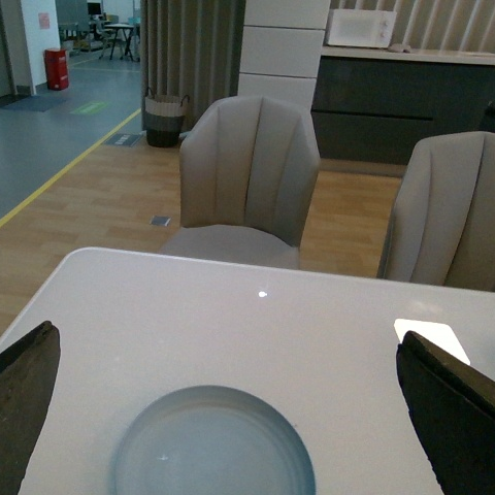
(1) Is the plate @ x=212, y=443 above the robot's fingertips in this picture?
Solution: No.
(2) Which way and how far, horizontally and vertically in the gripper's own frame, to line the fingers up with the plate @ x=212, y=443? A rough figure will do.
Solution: Move the gripper 1 inch right and 13 inches down.
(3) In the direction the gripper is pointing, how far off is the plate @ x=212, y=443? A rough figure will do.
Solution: 8 inches or so.
